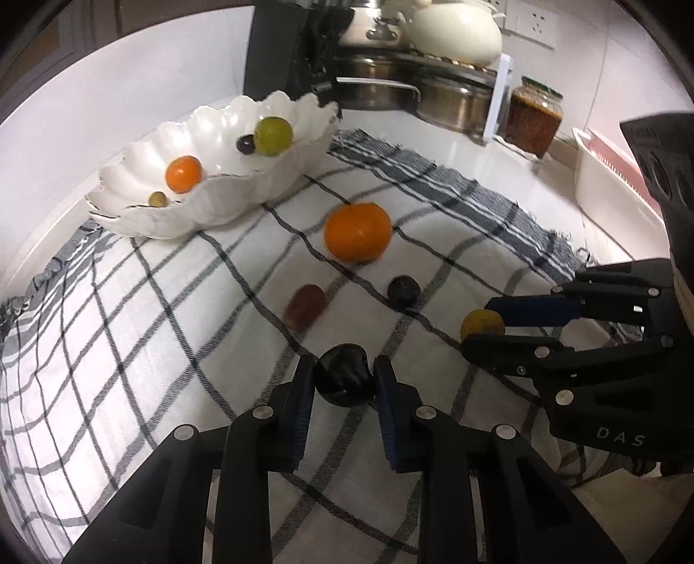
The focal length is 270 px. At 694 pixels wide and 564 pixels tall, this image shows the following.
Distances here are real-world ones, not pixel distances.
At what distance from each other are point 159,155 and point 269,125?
6.61 inches

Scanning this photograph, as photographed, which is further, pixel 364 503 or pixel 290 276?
pixel 290 276

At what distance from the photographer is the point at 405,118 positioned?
0.398 metres

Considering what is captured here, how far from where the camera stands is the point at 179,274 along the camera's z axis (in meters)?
0.187

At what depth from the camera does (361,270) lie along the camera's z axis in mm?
187

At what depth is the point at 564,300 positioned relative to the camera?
0.106 metres

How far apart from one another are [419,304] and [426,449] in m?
0.115

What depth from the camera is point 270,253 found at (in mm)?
197

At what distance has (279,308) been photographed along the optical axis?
0.554 ft

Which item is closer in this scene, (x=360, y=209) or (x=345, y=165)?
(x=360, y=209)

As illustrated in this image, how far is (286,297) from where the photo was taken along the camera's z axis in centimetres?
17.3

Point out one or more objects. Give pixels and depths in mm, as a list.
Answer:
- dark grape (246, 143): 273 mm
- jar (535, 119): 286 mm
- checked cloth (130, 347): 150 mm
- dark plum (344, 378): 109 mm

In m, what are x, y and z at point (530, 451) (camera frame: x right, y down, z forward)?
(0.054, 0.045, 0.053)

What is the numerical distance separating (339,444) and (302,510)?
0.043 m

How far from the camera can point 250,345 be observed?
15.5 cm

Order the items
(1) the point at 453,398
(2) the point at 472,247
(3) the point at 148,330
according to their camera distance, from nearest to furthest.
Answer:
(1) the point at 453,398 < (3) the point at 148,330 < (2) the point at 472,247

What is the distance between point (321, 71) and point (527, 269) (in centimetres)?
36.9

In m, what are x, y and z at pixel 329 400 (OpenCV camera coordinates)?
(-0.006, 0.047, 0.111)
